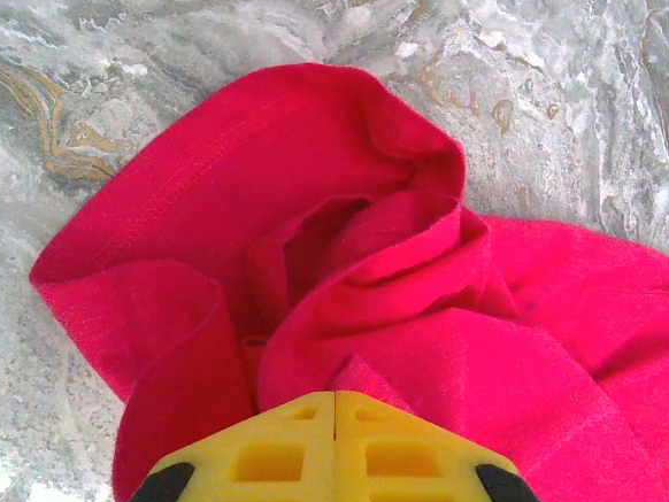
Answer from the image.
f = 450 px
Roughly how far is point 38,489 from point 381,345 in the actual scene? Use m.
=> Looks like 0.128 metres.
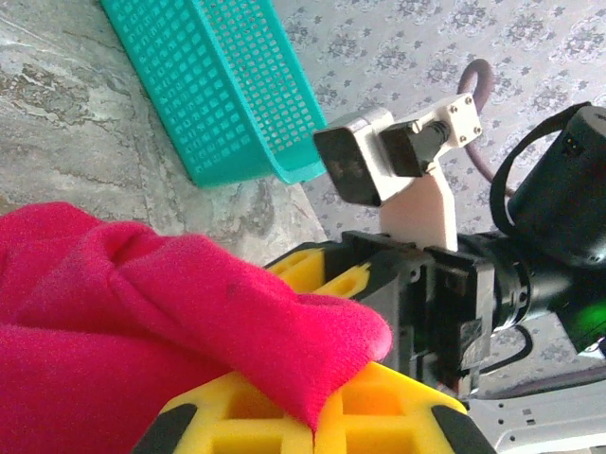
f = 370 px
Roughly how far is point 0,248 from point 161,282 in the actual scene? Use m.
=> Looks like 0.152 metres.
